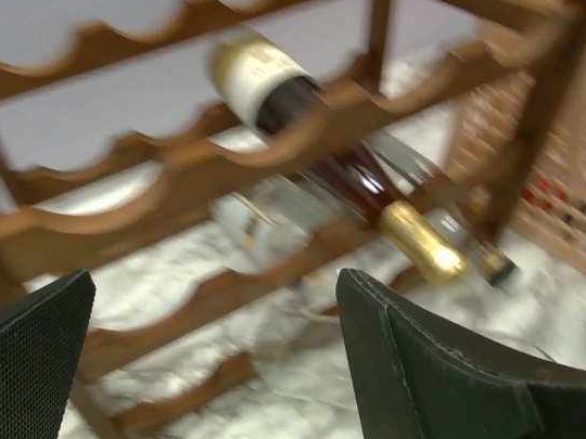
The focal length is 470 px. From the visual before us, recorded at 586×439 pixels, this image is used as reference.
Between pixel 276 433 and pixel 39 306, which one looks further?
pixel 276 433

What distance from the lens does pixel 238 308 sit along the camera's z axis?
34.0 cm

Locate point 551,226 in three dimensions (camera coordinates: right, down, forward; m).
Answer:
(0.264, 0.007, 0.516)

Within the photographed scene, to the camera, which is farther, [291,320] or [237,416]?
[291,320]

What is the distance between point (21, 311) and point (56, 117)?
0.534 metres

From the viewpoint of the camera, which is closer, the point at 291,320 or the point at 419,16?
the point at 291,320

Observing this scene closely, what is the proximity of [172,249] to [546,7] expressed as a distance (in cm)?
41.7

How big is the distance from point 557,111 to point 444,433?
15.43 inches

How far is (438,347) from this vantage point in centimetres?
8.8

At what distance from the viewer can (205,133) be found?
1.562 ft

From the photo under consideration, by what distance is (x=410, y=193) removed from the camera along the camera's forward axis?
15.06 inches

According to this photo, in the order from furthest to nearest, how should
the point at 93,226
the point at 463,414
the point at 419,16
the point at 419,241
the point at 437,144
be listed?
the point at 419,16 > the point at 437,144 > the point at 419,241 > the point at 93,226 > the point at 463,414

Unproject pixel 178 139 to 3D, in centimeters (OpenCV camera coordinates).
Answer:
(-11.7, -8.2, 46.9)

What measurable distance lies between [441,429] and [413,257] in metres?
0.269

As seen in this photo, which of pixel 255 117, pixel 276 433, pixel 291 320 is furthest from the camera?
pixel 291 320

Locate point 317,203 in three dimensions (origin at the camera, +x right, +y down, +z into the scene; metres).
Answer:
(0.020, -0.014, 0.422)

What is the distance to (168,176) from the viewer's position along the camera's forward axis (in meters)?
0.234

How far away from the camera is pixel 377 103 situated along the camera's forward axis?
286mm

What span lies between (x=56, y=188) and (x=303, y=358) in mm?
282

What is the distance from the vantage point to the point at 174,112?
0.648 metres

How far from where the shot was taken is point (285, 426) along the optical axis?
1.305 feet

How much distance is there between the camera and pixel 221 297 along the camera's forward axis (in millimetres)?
319

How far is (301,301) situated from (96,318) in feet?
0.706
